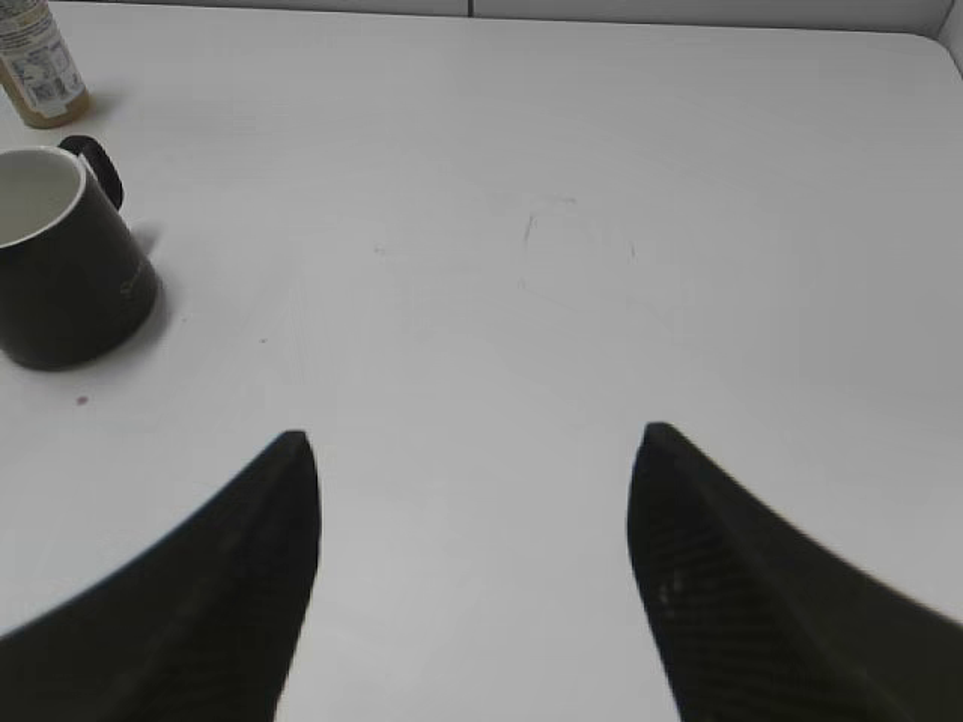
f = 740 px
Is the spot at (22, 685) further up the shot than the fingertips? No
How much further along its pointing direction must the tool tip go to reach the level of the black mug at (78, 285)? 25.9 cm
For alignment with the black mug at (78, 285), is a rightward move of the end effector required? No
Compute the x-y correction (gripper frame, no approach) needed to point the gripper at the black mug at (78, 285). Left: 19.7 cm / down: 6.0 cm
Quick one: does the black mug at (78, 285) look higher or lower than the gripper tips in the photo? Higher
